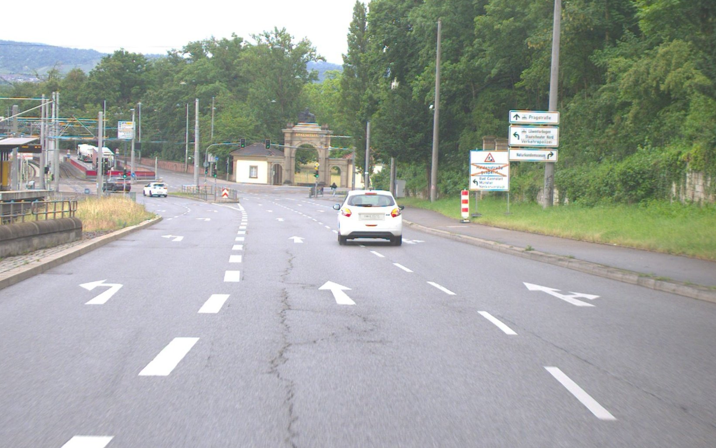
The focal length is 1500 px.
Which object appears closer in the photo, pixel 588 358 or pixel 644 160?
pixel 588 358

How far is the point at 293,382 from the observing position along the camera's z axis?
11597 mm

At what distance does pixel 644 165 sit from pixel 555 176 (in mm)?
20401

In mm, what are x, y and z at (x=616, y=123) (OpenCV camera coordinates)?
(11142, -4302, 64635)

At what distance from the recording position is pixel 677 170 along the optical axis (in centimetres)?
4941

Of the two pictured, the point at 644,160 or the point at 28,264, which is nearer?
the point at 28,264

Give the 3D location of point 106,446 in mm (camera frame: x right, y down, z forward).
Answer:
(-1444, 1269, 8598)

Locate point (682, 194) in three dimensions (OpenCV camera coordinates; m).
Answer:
(10.52, -0.94, 48.62)

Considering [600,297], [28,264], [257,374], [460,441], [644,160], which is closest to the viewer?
[460,441]

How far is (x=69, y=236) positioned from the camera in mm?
33005

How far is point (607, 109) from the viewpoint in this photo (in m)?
67.7

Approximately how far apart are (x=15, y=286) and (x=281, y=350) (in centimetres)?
851

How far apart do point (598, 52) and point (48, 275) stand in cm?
5416

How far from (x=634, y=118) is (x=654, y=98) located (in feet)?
3.67

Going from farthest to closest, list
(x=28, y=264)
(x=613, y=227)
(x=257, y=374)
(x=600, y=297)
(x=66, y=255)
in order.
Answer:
1. (x=613, y=227)
2. (x=66, y=255)
3. (x=28, y=264)
4. (x=600, y=297)
5. (x=257, y=374)

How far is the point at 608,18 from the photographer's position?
65124mm

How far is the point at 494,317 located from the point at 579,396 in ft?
20.8

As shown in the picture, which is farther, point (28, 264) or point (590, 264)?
point (590, 264)

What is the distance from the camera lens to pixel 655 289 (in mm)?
22141

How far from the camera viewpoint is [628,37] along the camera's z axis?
70.3 meters

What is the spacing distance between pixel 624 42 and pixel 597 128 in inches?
153

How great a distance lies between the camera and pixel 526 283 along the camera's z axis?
23.1 metres

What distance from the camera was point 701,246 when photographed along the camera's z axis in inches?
1187
